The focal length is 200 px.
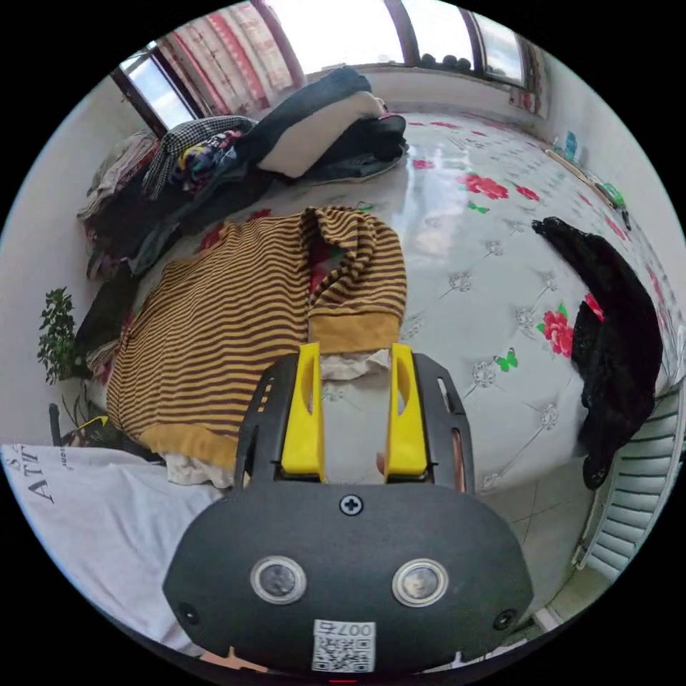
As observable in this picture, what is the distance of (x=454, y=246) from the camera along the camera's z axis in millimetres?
340

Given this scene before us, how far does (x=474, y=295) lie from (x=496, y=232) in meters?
0.209

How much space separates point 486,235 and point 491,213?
4.16 inches

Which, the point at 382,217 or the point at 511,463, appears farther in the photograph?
the point at 382,217

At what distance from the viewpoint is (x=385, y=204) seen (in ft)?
1.389

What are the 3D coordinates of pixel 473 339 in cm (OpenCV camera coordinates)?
(20.0, -1.5, 27.7)

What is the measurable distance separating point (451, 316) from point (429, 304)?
0.139 ft

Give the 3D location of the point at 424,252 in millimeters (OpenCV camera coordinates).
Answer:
(155, -188, 349)

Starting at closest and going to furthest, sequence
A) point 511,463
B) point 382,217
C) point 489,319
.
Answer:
point 511,463 → point 489,319 → point 382,217

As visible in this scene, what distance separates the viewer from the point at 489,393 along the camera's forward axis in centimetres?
24.6

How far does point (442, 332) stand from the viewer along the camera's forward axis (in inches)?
11.51

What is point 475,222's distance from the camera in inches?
13.76

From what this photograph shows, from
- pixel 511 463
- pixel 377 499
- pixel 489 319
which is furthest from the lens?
pixel 489 319

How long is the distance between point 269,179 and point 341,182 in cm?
32.0

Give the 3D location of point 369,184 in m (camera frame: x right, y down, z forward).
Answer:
(0.073, -0.480, 0.468)

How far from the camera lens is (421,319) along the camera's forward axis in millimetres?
309

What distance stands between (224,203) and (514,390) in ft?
3.283

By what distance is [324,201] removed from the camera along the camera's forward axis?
482mm

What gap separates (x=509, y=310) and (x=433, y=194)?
1.197ft

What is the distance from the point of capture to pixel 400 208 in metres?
0.407

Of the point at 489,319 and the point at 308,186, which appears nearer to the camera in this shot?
the point at 489,319

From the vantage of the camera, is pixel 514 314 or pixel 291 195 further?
pixel 291 195

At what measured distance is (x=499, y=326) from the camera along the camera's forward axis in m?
0.272
